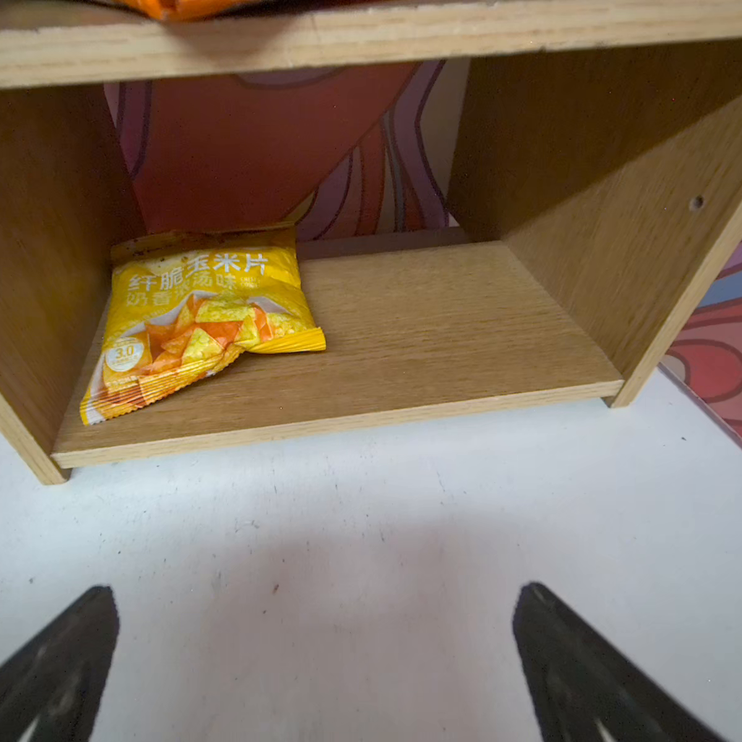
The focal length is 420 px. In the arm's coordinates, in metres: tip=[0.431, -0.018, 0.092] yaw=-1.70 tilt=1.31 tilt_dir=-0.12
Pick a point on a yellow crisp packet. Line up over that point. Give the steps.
Yellow crisp packet: pixel (209, 300)
Where the gripper would land: (319, 702)
Error right in the image ≈ -0.059 m
Error up in the image ≈ 0.165 m
Image right, in the arm's axes = (cos(yaw), sin(yaw)) = (cos(-1.70), sin(-1.70)) = (-0.129, -0.992)
Image up, in the arm's axes = (-sin(yaw), cos(yaw)) = (0.992, -0.129)
Move = error right × image right + error up × image up = -0.059 × (-0.129, -0.992) + 0.165 × (0.992, -0.129) = (0.171, 0.037) m
New position = tip + move = (0.431, -0.018) + (0.171, 0.037) = (0.602, 0.019) m
Length of the move = √(0.171² + 0.037²) = 0.175 m
Lined up to begin with (within 0.02 m)? 0.175 ≥ 0.02, so no
